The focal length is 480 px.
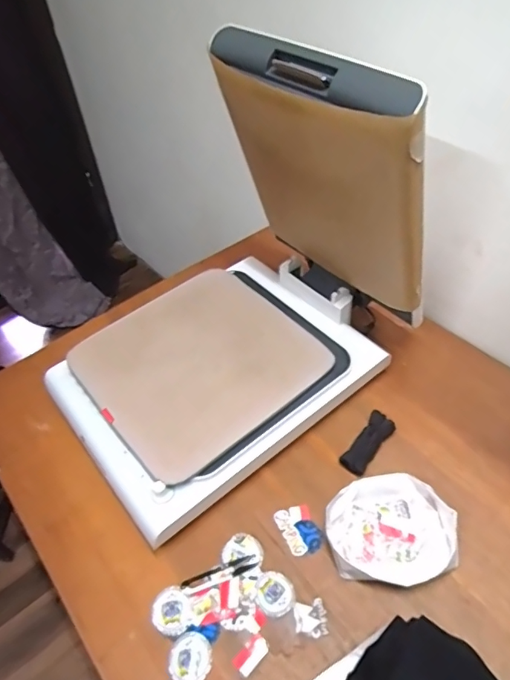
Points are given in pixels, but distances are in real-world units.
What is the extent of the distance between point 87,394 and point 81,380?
0.029m

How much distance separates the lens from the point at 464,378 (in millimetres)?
1015

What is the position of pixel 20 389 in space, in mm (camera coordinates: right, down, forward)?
(-517, 109, 1068)

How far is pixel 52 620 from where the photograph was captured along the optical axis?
144.2 cm

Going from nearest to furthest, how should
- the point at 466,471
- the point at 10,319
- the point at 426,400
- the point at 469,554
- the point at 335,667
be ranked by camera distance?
the point at 335,667, the point at 469,554, the point at 466,471, the point at 426,400, the point at 10,319

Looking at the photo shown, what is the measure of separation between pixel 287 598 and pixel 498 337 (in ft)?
2.218

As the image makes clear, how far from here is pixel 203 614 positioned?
72.7 centimetres

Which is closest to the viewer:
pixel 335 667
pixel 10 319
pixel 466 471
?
pixel 335 667

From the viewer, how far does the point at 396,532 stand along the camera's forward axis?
78.5 centimetres

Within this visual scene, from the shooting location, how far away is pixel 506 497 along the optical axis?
835 millimetres

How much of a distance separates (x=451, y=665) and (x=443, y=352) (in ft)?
2.114

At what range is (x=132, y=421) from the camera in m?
0.849

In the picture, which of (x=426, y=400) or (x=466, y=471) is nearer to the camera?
(x=466, y=471)

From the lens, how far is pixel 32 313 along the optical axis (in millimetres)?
2326

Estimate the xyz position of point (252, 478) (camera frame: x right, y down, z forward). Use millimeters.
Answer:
(-5, 247, 862)

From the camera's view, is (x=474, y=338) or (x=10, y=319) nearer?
(x=474, y=338)

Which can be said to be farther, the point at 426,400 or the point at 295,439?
the point at 426,400

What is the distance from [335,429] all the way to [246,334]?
260 millimetres

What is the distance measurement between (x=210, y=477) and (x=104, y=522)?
209 millimetres

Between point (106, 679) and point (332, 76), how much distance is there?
90.3 cm

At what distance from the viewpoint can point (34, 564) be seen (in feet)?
5.064

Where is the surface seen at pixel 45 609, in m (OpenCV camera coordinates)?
(-0.637, 0.817, 1.469)

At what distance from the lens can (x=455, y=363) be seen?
1043 mm
